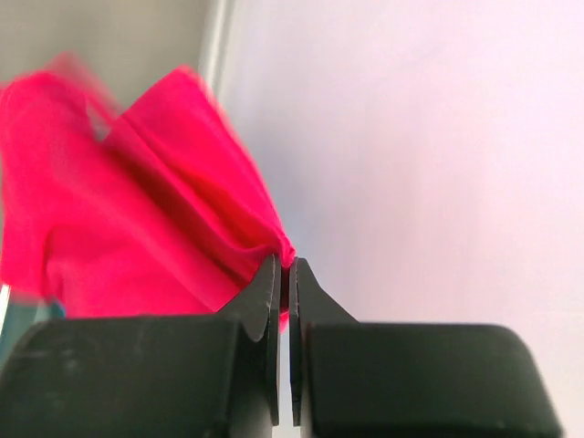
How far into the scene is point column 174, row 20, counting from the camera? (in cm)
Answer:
Depth: 45.7 cm.
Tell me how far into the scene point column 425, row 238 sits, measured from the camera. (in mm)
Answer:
I'd estimate 309 mm.
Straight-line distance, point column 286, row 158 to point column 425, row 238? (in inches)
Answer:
7.8 in
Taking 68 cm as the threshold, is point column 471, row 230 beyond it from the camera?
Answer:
No.
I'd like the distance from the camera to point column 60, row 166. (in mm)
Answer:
Maybe 175 mm.
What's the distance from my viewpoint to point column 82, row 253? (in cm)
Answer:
Its depth is about 18.1 cm.
